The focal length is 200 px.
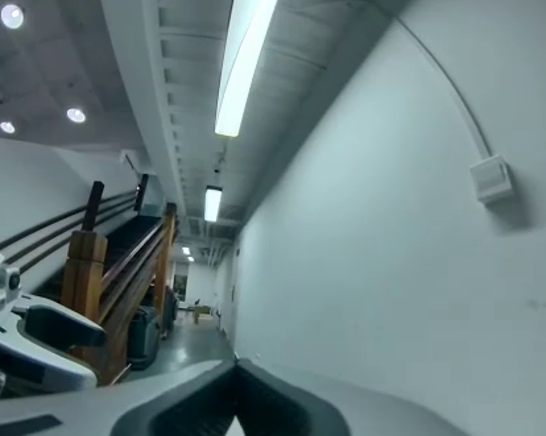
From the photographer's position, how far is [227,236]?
14.066 feet

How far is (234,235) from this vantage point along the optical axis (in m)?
4.281

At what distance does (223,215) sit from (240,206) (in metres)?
0.441

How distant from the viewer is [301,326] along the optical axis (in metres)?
1.045

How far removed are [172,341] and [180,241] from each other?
7.441ft

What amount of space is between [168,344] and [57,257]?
2239 millimetres

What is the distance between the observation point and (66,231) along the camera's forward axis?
6.457 ft

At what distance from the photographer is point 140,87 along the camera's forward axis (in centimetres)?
116.9

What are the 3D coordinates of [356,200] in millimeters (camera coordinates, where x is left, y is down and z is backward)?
(-356, -80, -853)

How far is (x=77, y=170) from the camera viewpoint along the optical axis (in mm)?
2203

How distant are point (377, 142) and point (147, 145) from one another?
1.981 metres

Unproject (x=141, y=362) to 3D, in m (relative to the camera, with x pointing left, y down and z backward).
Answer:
(1.461, 1.606, -1.547)

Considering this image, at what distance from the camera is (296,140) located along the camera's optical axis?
5.591 feet

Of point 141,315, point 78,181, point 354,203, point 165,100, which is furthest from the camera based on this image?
point 78,181

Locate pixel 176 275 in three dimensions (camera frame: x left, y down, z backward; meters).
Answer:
(2.220, 1.289, -4.068)

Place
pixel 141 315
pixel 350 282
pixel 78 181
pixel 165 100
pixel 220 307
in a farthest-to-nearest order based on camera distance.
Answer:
pixel 220 307 → pixel 78 181 → pixel 141 315 → pixel 165 100 → pixel 350 282

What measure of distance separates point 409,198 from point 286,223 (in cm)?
106.3

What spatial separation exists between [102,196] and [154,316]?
258.3 centimetres

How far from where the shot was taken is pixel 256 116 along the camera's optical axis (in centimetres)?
180.2

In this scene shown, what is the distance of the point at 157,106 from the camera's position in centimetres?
137.3

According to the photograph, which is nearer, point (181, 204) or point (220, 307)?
point (181, 204)

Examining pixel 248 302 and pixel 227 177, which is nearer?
pixel 248 302

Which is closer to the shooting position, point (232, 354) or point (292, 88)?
point (292, 88)
